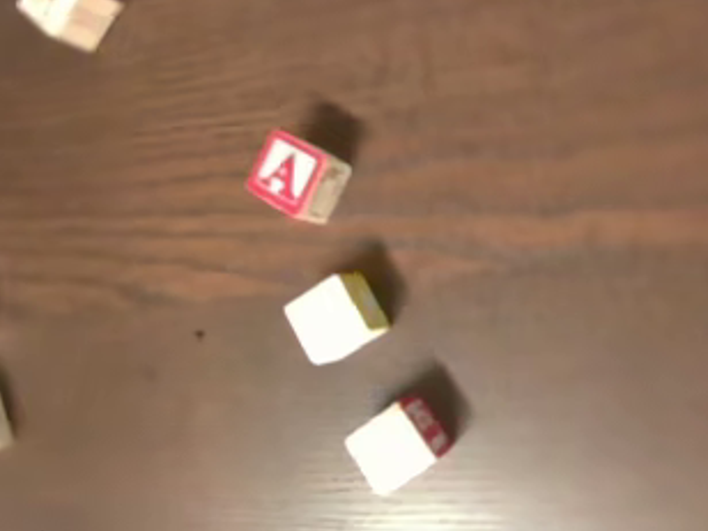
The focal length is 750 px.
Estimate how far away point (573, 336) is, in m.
0.323
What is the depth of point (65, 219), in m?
0.405
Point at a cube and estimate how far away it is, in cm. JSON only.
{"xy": [297, 180], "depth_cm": 32.7}
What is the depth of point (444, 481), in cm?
34.5
